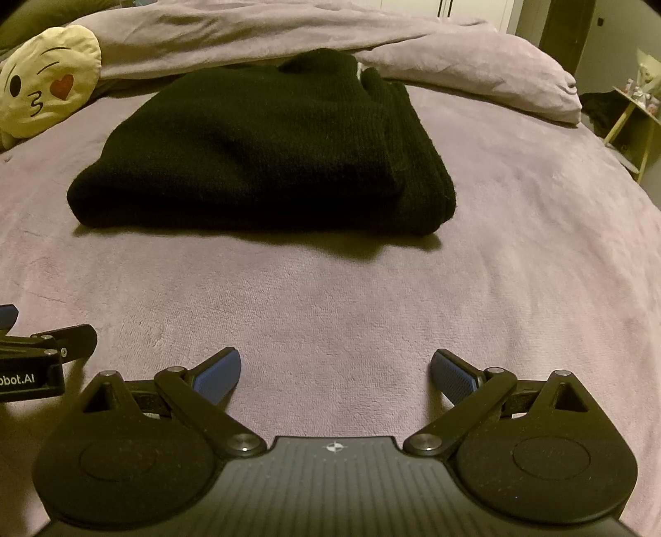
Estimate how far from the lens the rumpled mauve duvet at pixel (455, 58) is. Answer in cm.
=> 44.1 centimetres.
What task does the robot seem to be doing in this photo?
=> It seems to be folding a dark garment, or handling one already folded, on a bed.
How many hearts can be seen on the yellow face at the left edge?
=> There is one red heart on it.
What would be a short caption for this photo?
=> Gripper facing folded dark knitwear on a bed
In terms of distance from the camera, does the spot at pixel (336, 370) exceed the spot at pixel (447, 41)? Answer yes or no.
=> No.
